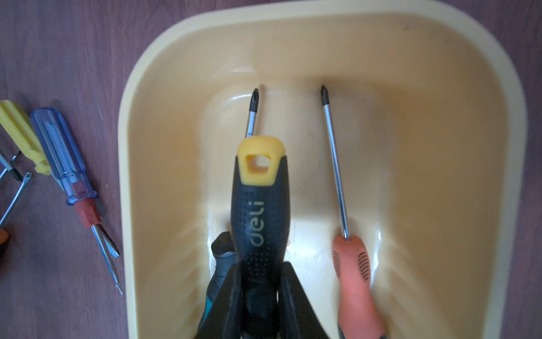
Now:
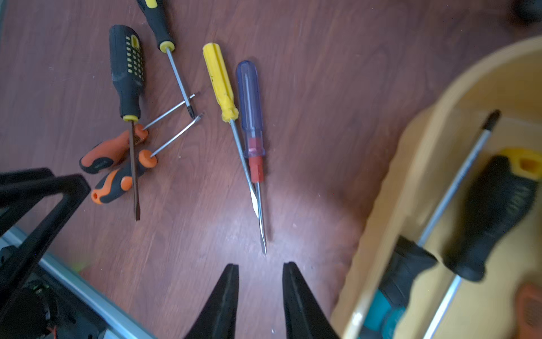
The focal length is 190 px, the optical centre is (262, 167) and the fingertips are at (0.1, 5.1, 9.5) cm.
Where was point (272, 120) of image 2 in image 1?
[94, 157]
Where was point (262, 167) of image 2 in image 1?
[94, 209]
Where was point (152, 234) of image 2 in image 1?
[31, 309]
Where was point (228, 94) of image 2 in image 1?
[34, 148]
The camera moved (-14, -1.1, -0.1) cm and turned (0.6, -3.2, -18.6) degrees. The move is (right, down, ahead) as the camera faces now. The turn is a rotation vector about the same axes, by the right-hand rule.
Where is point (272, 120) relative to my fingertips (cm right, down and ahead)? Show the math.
Same point in image 1: (94, 157)
Lens distortion: small
With the camera's turn undone = (94, 157) rotated by (-0.6, 3.2, 18.6) degrees = (123, 110)
Parallax in x = 123 − 272 = -149 px
Pixels from centre = 123 − 262 = -139 px
Depth = (focal length × move right − pixels from centre × move ahead) ÷ parallax = (190 × (-14) − (-139) × (-0.1)) ÷ (-149) = (-2660 − 13.9) ÷ (-149) = -2673.9 ÷ (-149) = 17.9 cm
Right of the camera ≈ 0.9 cm
Down from the camera ≈ -4.1 cm
From the fingertips = (right, down, depth) − fingertips = (0.9, -4.1, 17.9) − (0.1, 5.1, 9.5) = (0.8, -9.2, 8.4) cm
If I closed now, would that point be between the fingertips? no
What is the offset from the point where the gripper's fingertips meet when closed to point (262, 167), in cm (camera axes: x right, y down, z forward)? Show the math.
Same point in image 1: (94, 209)
Lens distortion: small
With the camera's turn undone = (94, 209) rotated by (-0.6, 3.2, 18.6) degrees = (107, 157)
Parallax in x = 107 − 262 = -155 px
Pixels from centre = 107 − 262 = -155 px
Depth = (focal length × move right − pixels from centre × move ahead) ÷ parallax = (190 × (-14) − (-155) × (-0.1)) ÷ (-155) = (-2660 − 15.5) ÷ (-155) = -2675.5 ÷ (-155) = 17.3 cm
Right of the camera = (x − centre x) × depth ÷ focal length = (262 − 262) × 17.3 ÷ 190 = 0.0 cm
Down from the camera = (y − centre y) × depth ÷ focal length = (167 − 167) × 17.3 ÷ 190 = 0.0 cm
From the fingertips = (right, down, depth) − fingertips = (0.0, 0.0, 17.3) − (0.1, 5.1, 9.5) = (-0.1, -5.1, 7.8) cm
If I closed now, would that point be between the fingertips? no
